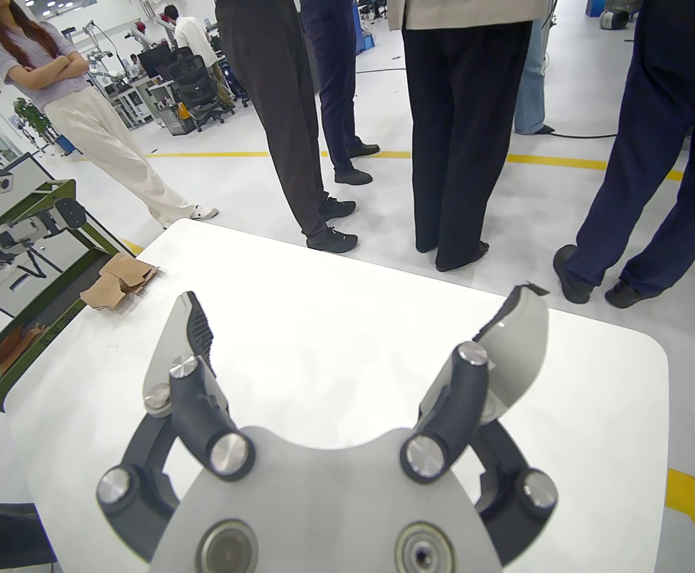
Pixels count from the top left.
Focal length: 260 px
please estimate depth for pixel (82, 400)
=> 0.432 metres
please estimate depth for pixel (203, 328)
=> 0.103 metres
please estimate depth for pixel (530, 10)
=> 0.469 metres
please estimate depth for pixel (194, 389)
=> 0.073 metres
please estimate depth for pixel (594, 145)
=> 1.461 metres
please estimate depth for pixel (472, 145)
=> 0.724 metres
